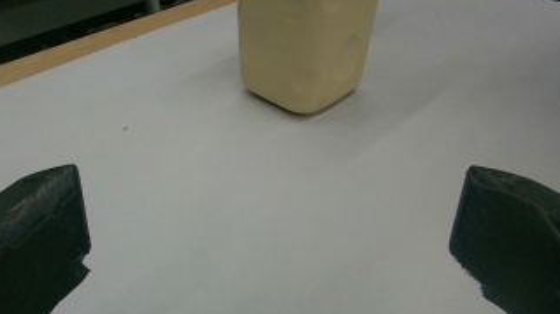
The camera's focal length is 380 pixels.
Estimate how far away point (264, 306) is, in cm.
18.4
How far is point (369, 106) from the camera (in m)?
0.30
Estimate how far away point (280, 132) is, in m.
0.28
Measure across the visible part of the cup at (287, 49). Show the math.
Actual size ≈ 9.7 cm
Edges: (239, 49), (367, 49)
Apparent size = 367 - 239 = 128 px
